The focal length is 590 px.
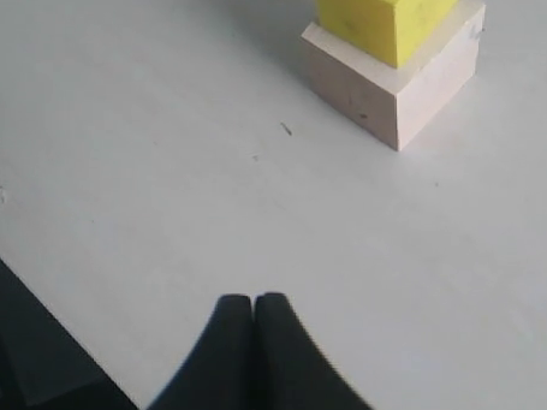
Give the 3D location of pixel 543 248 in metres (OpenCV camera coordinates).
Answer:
(0.167, 0.026, 0.379)

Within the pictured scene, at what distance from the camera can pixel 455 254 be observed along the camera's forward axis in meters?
0.39

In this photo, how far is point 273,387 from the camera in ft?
0.28

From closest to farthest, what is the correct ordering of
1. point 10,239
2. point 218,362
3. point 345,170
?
point 218,362 → point 345,170 → point 10,239

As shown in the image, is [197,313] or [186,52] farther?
[186,52]

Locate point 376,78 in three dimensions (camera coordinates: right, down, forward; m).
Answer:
(0.062, -0.076, 0.357)

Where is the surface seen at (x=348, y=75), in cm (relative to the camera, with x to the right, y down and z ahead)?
(4.7, -8.3, 37.6)

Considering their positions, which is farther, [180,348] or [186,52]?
[186,52]

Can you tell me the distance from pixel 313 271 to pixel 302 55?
174 millimetres

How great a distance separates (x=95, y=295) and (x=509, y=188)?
0.30 m

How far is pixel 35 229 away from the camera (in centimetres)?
46.3

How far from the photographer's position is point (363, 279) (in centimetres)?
39.5

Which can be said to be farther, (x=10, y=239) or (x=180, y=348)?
(x=10, y=239)

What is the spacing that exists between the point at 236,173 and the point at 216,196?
0.02 m

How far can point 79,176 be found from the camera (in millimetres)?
471

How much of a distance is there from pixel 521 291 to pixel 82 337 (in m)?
0.29

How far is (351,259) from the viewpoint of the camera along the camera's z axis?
40.1cm

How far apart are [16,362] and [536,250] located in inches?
17.98

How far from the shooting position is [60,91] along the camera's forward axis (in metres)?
0.51

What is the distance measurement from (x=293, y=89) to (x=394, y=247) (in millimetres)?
146

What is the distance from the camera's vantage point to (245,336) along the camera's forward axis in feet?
0.32

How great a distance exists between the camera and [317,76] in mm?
418

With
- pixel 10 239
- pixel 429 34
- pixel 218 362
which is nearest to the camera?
pixel 218 362
